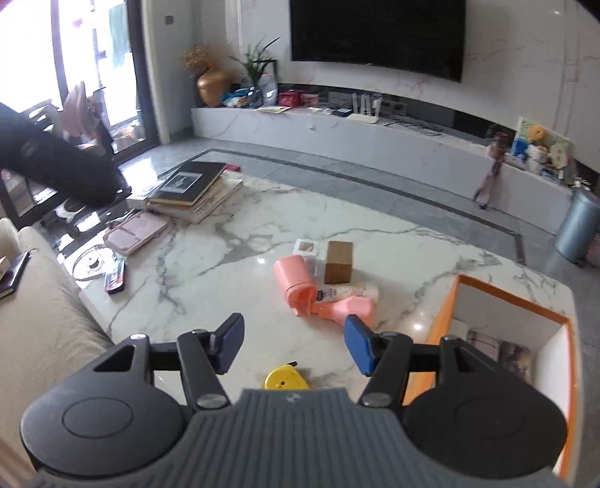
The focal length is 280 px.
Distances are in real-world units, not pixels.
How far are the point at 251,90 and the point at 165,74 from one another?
2.987 feet

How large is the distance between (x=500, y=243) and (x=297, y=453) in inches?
61.78

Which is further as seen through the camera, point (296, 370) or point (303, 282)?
point (303, 282)

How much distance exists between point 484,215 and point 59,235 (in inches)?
104.40

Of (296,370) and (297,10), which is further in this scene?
(297,10)

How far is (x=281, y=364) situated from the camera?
0.375 metres

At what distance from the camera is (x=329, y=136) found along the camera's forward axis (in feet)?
5.953

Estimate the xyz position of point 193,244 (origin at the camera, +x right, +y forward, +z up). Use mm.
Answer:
(-224, 582, 14)

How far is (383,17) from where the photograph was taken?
47.81 inches

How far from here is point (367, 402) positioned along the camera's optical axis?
0.181 feet

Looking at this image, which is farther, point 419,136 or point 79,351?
point 419,136

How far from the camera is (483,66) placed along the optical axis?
113.7 cm

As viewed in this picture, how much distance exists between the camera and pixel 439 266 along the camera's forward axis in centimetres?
51.3

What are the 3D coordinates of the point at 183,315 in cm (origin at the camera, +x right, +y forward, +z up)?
(-19.1, 43.9, -11.0)

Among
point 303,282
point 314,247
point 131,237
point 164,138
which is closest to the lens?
point 303,282

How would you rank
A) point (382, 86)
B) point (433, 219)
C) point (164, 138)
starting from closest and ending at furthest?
point (433, 219), point (382, 86), point (164, 138)

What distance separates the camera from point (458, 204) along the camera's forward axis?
147.0cm

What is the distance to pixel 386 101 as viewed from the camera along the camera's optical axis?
165.9 centimetres

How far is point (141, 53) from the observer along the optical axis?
1797 millimetres

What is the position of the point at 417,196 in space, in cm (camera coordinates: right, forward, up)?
(70.9, 152.3, 32.2)

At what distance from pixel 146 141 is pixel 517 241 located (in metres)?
3.121

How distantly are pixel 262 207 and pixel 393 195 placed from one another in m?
1.085

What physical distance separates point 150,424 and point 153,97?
2838mm
